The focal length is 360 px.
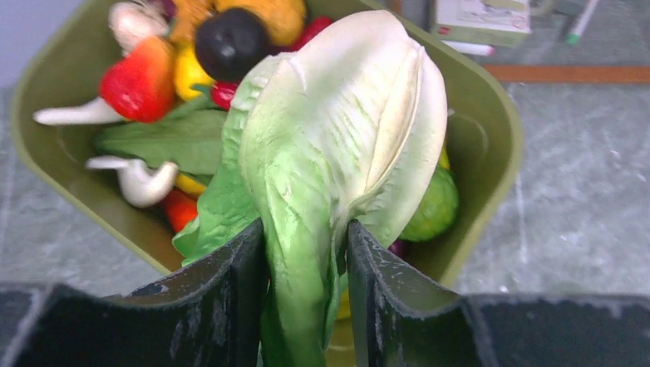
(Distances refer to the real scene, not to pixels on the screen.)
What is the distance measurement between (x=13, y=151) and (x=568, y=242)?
2.322 ft

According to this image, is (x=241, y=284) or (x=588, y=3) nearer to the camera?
(x=241, y=284)

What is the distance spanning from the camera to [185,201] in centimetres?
34.9

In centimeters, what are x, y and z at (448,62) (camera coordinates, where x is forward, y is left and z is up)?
(30.1, -10.4, 10.2)

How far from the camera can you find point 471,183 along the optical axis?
1.047 ft

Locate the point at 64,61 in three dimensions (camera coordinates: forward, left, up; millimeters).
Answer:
(308, 227, 106)

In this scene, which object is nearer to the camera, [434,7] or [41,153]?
[41,153]

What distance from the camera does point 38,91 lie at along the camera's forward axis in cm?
29.8

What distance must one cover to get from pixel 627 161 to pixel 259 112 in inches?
20.07

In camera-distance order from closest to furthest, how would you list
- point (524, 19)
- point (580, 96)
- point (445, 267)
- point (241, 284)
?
point (241, 284)
point (445, 267)
point (524, 19)
point (580, 96)

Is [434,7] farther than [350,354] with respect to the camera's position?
Yes

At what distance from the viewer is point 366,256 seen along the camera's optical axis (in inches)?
3.94

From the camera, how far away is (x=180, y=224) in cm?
33.5

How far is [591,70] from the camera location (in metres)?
0.446

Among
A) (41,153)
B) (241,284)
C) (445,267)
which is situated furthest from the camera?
(41,153)

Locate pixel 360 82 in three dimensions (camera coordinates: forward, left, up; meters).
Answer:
(0.145, -0.014, 0.041)

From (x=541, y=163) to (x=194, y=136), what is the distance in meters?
0.409

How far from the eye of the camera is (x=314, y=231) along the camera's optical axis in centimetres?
12.0

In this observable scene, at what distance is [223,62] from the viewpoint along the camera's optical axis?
29.8 cm

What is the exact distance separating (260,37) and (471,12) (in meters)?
0.272

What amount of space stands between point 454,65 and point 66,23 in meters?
0.329

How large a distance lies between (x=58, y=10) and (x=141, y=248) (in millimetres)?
322

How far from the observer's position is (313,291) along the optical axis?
0.116m
